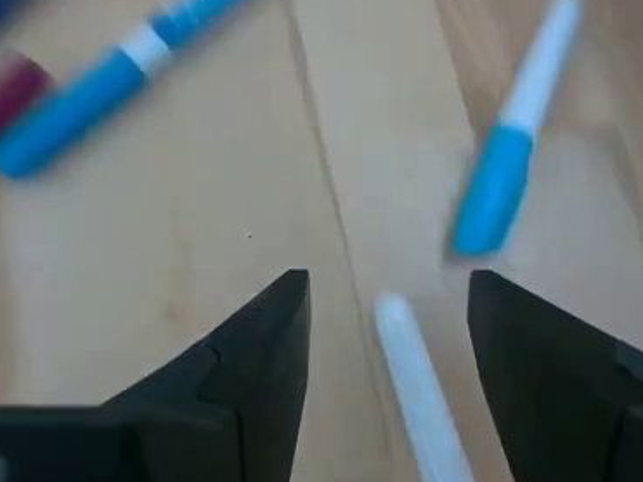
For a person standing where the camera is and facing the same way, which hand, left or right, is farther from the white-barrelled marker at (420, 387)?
left
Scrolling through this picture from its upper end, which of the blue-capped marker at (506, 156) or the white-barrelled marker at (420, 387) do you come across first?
the blue-capped marker
